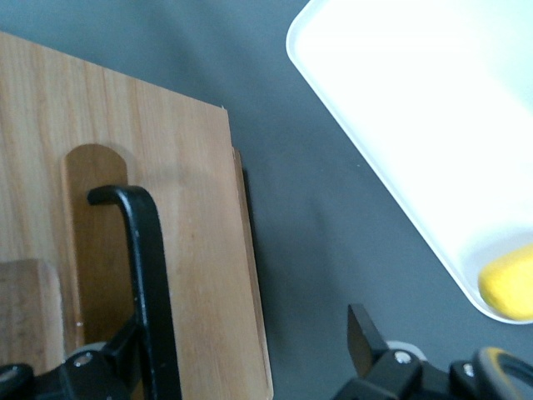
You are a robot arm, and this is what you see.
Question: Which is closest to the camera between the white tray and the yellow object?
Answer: the yellow object

